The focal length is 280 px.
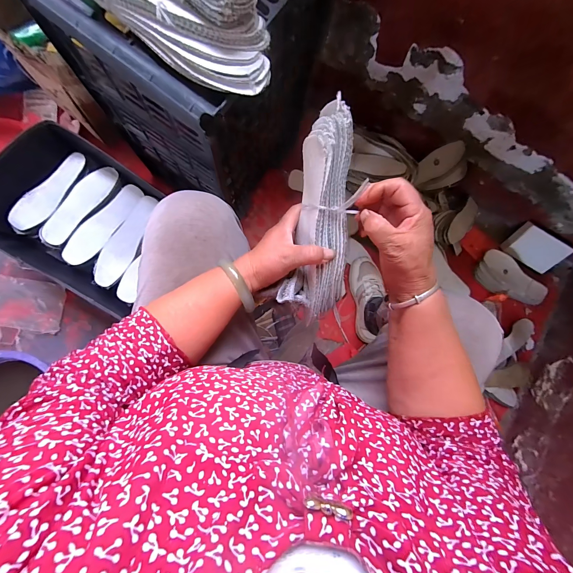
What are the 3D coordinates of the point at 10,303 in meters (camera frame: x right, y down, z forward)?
(-0.725, 0.044, 0.737)

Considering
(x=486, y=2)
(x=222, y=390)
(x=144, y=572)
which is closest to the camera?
(x=144, y=572)

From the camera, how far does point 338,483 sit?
19.6cm

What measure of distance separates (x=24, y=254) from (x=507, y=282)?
50.52 inches

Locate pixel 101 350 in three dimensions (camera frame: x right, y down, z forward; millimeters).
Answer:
(-183, 63, 277)

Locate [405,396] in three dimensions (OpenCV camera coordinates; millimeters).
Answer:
(137, 126, 323)

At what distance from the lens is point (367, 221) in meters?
0.288

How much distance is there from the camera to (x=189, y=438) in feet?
0.654

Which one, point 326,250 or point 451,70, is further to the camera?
point 451,70

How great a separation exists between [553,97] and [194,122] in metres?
0.689

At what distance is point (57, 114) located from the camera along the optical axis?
0.783 m

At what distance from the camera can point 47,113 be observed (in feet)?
2.542

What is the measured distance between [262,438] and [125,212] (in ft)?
2.161

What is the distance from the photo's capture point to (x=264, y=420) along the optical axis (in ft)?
0.752

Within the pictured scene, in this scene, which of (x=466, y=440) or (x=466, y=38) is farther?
(x=466, y=38)

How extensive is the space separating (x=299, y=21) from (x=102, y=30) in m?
0.262

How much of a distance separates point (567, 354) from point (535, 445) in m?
0.278

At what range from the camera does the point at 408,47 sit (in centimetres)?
58.6

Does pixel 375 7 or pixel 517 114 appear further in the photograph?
pixel 517 114

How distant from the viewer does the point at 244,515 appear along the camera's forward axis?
0.157m

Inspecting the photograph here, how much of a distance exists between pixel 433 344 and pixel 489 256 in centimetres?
75.1

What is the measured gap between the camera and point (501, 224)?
924 mm

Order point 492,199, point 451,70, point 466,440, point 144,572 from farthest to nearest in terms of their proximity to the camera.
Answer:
point 492,199 > point 451,70 > point 466,440 > point 144,572
